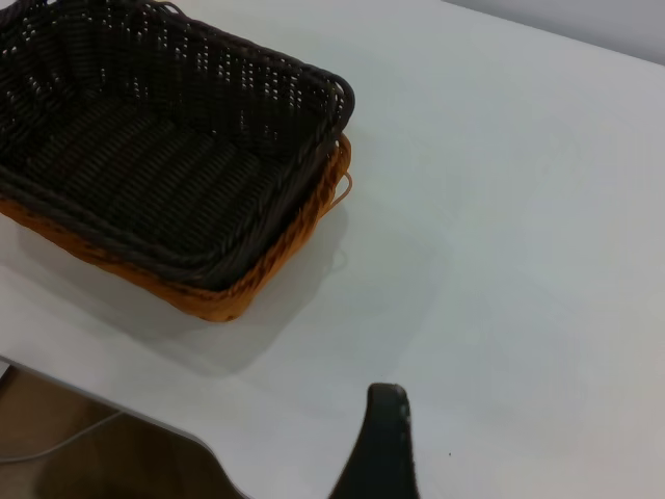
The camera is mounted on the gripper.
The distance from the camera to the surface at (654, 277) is 20.6 in.
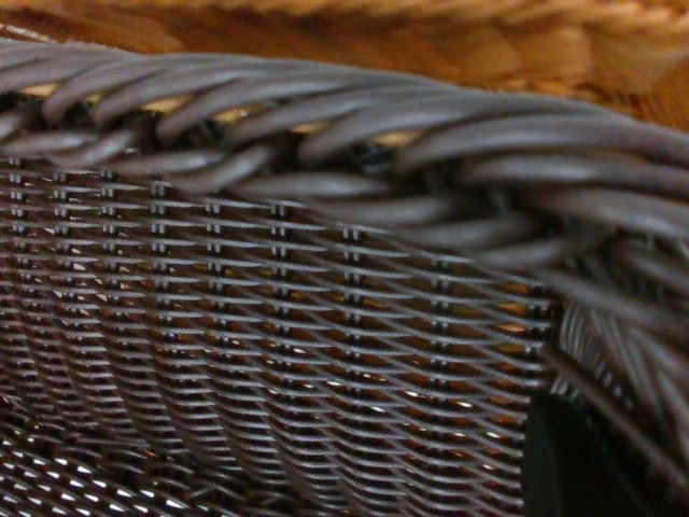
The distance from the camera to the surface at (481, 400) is 6.9 in.
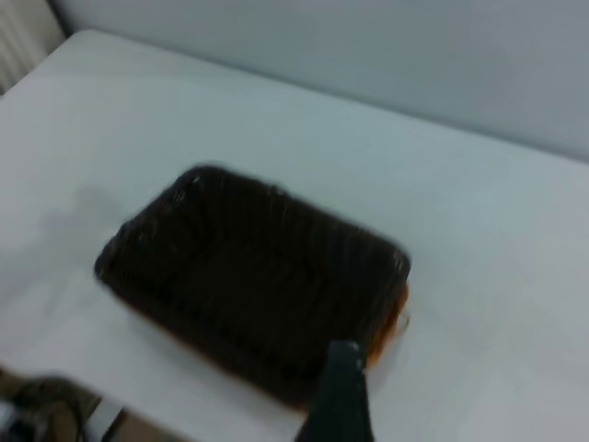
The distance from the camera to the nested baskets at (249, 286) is 25.3 in.
